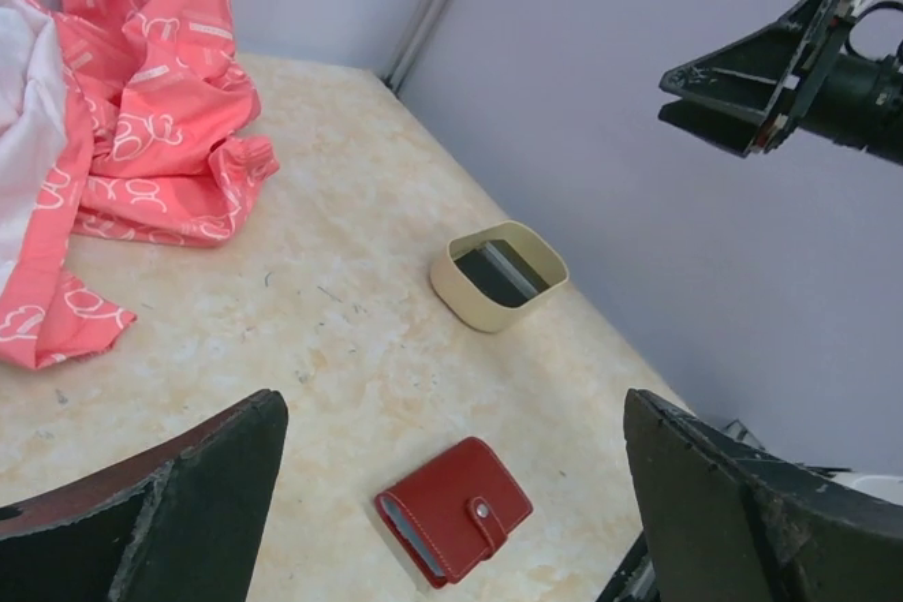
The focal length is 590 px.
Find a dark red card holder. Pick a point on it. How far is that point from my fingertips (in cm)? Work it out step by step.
Where the fingertips would meet: at (452, 404), depth ≈ 14.9 cm
Dark red card holder: at (452, 511), depth ≈ 40.6 cm
Forward = object depth − fingertip depth = 40.6 − 14.9 = 25.7 cm
Right of the fingertips ≈ 0.1 cm
Down from the fingertips ≈ 10.7 cm
Straight-line distance = √(forward² + right² + down²) = √(25.7² + 0.1² + 10.7²) = 27.8 cm
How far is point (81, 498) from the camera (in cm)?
8.0
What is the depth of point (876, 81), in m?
0.409
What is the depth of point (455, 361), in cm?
55.2
